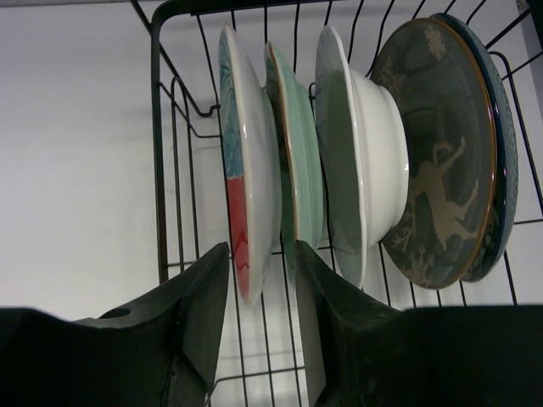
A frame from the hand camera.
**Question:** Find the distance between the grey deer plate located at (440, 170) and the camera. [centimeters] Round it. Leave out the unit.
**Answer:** 25

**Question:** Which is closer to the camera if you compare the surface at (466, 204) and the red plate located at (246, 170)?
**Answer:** red plate located at (246, 170)

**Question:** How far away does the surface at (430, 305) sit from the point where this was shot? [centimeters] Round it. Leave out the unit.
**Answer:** 37

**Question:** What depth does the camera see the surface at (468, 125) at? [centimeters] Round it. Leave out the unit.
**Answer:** 20

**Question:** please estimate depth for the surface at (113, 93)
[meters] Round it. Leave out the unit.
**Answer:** 0.38

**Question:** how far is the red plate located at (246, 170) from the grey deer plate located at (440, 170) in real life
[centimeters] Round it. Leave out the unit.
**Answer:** 16

